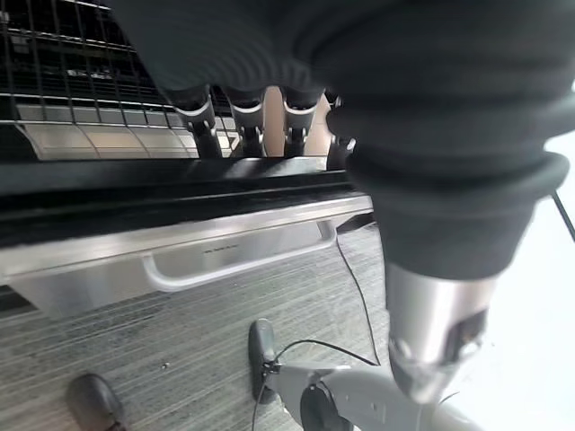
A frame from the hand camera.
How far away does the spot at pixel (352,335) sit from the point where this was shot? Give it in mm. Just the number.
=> 851
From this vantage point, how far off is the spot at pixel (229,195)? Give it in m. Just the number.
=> 0.119
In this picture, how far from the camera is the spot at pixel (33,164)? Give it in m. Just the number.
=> 0.090
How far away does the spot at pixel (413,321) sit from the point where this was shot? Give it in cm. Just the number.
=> 8.5
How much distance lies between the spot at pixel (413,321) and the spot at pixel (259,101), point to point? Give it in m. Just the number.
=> 0.126
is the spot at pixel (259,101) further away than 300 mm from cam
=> no
